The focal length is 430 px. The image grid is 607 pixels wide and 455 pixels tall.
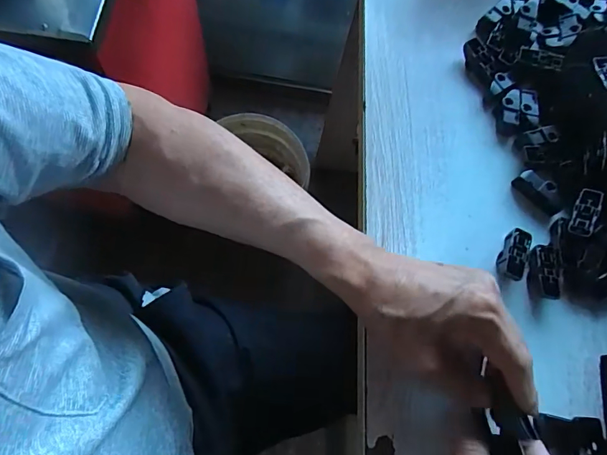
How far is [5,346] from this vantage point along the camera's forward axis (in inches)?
8.74

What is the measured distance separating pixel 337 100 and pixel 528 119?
905mm

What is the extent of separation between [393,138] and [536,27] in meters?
0.20

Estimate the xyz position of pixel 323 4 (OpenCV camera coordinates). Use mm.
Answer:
(54, -597, 1142)

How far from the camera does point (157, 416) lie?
0.34m

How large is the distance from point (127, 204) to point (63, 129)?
2.521 ft

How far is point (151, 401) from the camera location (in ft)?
1.11

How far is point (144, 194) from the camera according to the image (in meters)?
0.34

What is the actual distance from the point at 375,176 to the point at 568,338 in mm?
210

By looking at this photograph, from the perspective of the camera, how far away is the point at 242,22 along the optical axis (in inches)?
46.70

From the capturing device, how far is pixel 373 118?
15.90 inches

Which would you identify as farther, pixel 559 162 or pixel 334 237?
pixel 559 162

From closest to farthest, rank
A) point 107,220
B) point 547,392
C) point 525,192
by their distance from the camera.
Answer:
point 547,392
point 525,192
point 107,220

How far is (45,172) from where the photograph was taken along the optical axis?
11.17 inches

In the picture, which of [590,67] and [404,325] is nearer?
[404,325]

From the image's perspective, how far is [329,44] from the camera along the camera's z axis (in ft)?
4.11

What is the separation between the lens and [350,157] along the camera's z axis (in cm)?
132.2

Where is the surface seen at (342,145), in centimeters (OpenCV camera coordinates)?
(11.9, -25.2, 131.7)

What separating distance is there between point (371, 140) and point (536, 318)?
20.7cm

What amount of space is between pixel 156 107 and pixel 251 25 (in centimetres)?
106.1

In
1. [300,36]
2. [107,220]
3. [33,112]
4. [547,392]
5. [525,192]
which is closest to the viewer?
[33,112]

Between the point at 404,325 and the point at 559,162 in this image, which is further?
the point at 559,162

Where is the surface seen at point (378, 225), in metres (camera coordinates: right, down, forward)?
(0.065, -0.001, 0.369)
